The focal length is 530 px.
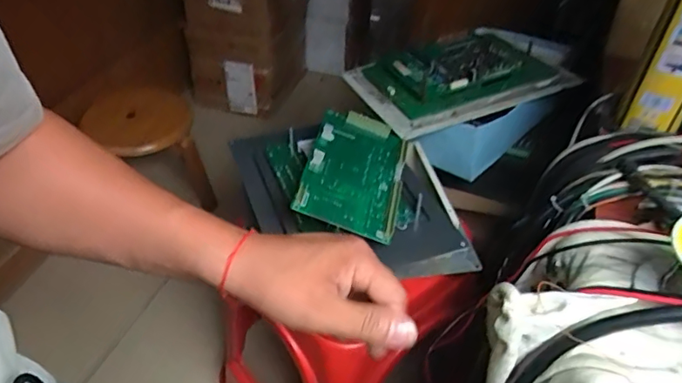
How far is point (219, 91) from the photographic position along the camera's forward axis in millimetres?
1671

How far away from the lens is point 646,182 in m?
0.51

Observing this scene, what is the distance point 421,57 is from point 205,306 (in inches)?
22.47

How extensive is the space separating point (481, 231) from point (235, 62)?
101.0 cm

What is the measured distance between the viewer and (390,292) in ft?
1.16

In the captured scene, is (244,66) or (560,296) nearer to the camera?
(560,296)

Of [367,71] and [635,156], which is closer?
[635,156]

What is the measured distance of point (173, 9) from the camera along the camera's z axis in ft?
5.47

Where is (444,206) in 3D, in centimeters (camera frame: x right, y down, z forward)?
(13.1, 2.0, 68.6)

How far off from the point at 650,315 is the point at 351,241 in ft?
0.70

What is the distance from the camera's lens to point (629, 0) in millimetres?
785

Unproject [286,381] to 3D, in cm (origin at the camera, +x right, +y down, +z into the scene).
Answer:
(-10.0, 34.7, 95.3)

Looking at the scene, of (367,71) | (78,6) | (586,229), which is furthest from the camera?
(78,6)

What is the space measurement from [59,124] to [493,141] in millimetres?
601

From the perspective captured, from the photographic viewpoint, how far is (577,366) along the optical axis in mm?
377

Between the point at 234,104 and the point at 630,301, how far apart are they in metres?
1.43

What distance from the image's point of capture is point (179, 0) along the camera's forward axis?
1.61 m

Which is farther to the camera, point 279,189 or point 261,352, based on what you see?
point 261,352

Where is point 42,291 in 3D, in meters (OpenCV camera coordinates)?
(-0.324, 0.108, 0.560)

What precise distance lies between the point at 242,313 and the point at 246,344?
61 mm

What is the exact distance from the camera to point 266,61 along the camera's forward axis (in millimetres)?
1551

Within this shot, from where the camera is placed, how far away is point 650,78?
58.5 centimetres

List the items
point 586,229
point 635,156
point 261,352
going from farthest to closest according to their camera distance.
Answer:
point 261,352
point 635,156
point 586,229
